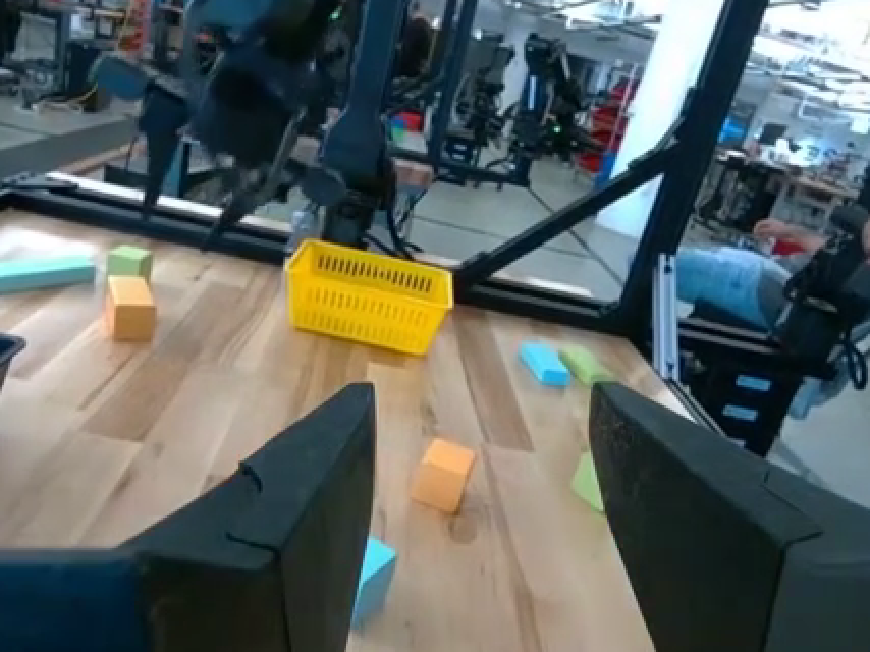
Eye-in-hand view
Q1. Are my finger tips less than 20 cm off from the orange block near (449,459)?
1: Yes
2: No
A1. 2: No

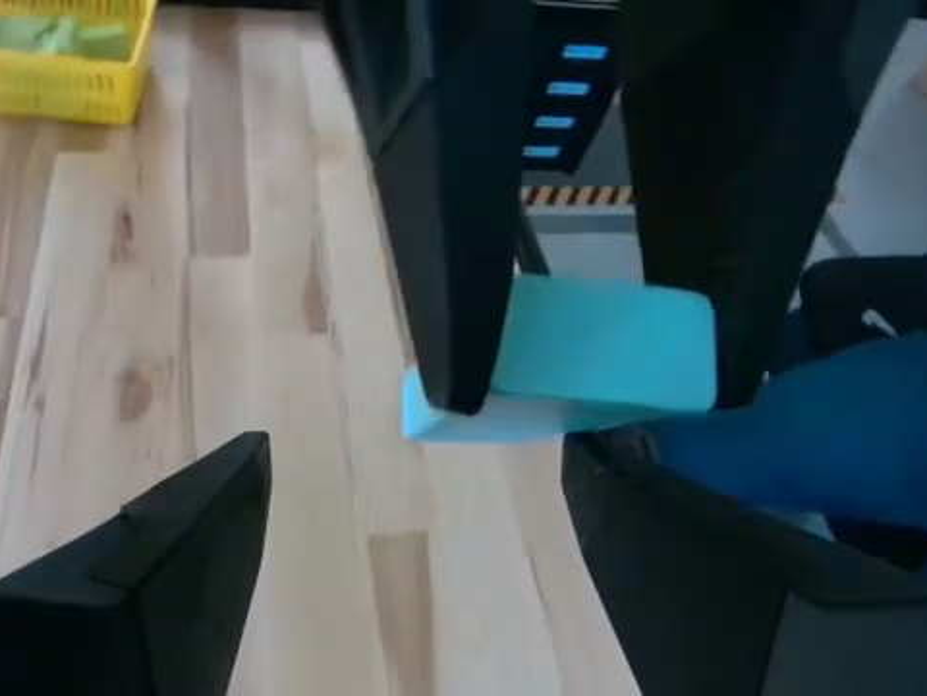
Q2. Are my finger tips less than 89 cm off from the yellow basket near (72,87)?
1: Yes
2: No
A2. 1: Yes

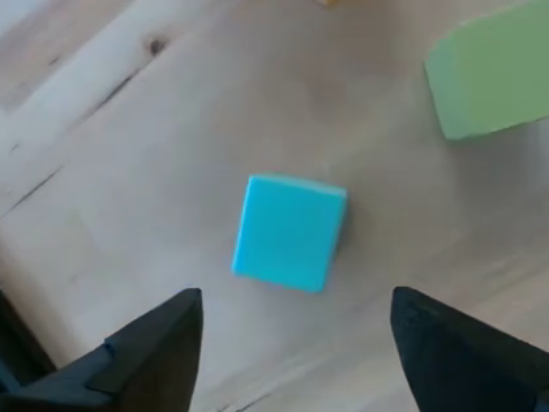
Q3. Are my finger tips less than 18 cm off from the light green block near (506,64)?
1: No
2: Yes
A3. 2: Yes

